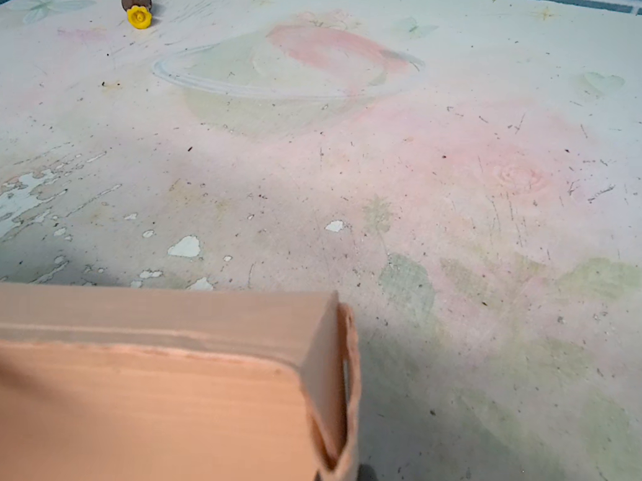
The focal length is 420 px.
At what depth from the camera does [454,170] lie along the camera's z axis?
0.314m

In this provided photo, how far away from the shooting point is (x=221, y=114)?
0.383m

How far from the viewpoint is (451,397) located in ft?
0.684

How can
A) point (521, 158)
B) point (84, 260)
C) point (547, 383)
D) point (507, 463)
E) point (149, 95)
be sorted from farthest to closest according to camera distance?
point (149, 95)
point (521, 158)
point (84, 260)
point (547, 383)
point (507, 463)

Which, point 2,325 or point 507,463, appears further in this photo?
point 507,463

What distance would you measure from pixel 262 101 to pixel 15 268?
227 mm

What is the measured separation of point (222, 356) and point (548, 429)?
0.182 metres

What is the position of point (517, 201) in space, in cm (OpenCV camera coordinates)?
(13.9, -2.5, 28.9)

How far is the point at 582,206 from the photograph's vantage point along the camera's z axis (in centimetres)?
28.3

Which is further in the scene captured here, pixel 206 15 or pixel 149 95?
pixel 206 15

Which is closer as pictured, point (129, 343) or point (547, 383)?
point (129, 343)

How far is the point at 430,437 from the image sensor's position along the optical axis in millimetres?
197

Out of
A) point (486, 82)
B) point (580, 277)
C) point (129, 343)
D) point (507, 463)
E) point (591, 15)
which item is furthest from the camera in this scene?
point (591, 15)

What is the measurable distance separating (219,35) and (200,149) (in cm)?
19.5

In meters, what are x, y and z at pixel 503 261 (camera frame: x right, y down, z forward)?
(0.116, 0.013, 0.259)

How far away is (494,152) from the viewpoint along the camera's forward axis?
32.4 cm

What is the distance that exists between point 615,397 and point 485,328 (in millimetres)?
67

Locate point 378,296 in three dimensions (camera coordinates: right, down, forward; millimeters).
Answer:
(36, 32, 249)

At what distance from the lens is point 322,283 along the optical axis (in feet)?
0.849

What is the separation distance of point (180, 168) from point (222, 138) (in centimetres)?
4.5

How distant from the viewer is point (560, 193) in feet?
0.954

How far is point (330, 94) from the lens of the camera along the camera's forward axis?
0.391 meters

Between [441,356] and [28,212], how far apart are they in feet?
1.000
